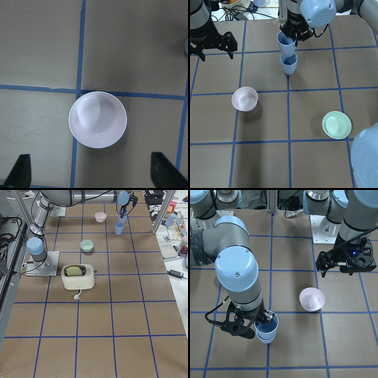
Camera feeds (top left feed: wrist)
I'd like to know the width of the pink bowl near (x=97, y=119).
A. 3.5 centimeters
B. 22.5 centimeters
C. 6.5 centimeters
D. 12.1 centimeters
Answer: D
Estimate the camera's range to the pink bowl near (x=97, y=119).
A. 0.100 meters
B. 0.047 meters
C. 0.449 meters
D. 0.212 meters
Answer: C
